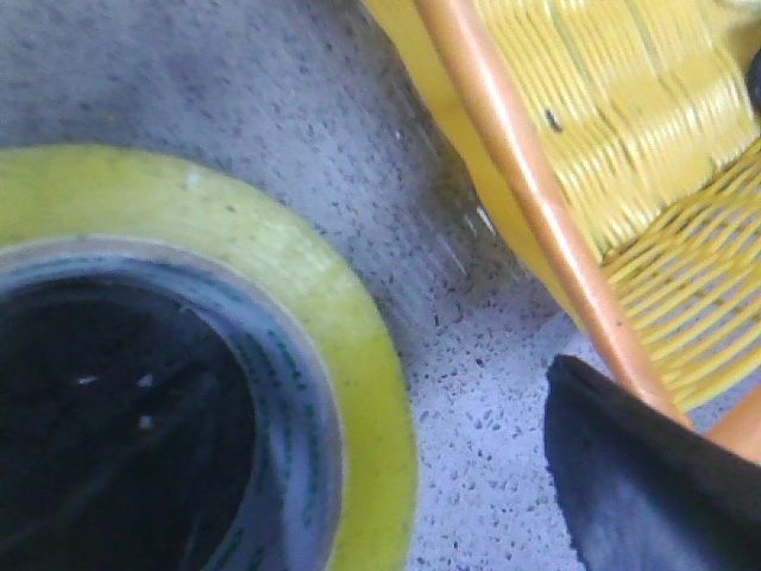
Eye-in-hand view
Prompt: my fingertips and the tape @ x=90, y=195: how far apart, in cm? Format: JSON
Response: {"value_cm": 6.7}

